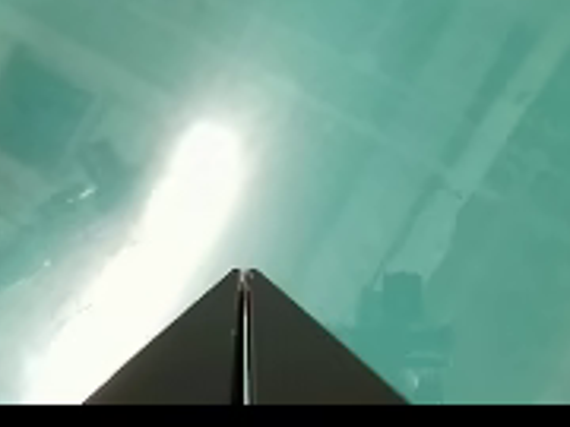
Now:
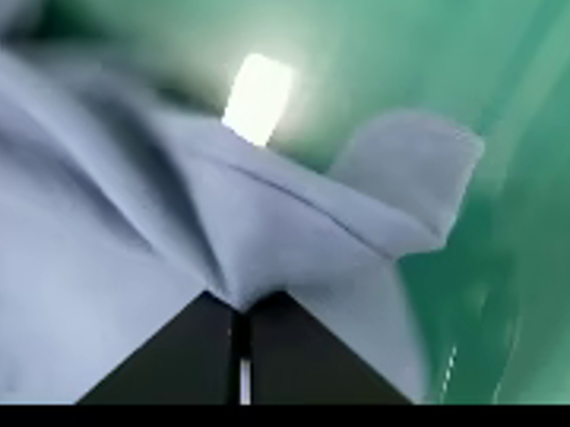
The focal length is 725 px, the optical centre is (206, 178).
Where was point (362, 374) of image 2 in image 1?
on the gripper
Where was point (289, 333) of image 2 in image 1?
on the gripper
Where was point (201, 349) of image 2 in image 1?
on the gripper
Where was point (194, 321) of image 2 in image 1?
on the gripper
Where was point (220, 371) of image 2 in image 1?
on the gripper
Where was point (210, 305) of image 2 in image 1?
on the gripper
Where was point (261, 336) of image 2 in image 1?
on the gripper
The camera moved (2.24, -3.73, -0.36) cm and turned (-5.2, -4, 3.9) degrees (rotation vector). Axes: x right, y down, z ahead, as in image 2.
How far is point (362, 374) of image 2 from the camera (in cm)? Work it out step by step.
Same point in image 1: it moves with the camera, so can't triangulate
Estimated depth ≈ 11.2 cm
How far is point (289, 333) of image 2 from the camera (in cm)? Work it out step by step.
Same point in image 1: it moves with the camera, so can't triangulate
Estimated depth ≈ 12.9 cm
